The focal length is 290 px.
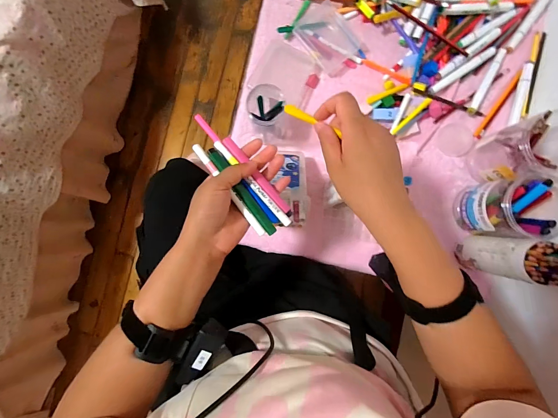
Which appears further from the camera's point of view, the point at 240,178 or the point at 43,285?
the point at 43,285

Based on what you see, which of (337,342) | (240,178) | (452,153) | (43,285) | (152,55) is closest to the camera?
(240,178)

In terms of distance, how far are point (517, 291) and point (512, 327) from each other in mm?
61

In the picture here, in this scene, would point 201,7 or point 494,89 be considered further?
point 201,7

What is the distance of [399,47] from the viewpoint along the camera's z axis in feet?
1.998

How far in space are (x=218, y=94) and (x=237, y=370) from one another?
106.1 cm

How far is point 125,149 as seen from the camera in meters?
1.099

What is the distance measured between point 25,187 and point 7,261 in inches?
7.83

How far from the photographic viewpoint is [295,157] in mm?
532

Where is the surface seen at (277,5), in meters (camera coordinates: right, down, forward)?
(-0.004, -0.423, 0.610)

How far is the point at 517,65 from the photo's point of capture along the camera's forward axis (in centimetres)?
59.6

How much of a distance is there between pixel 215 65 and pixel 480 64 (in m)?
0.919

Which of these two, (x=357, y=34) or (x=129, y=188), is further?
(x=129, y=188)

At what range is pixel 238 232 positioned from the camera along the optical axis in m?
0.348

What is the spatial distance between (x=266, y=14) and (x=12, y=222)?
0.781m

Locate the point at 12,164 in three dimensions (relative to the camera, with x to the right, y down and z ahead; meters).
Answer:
(-0.624, -0.105, 0.686)

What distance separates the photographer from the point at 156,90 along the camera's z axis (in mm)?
1129

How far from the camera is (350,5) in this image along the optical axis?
0.593m

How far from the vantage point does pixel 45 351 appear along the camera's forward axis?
0.929 m

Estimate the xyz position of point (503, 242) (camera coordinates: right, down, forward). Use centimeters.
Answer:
(35.5, 5.3, 46.2)

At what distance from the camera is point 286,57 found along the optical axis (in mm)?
584

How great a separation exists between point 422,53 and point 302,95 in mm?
244

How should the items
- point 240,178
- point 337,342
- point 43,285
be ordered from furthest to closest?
1. point 43,285
2. point 337,342
3. point 240,178
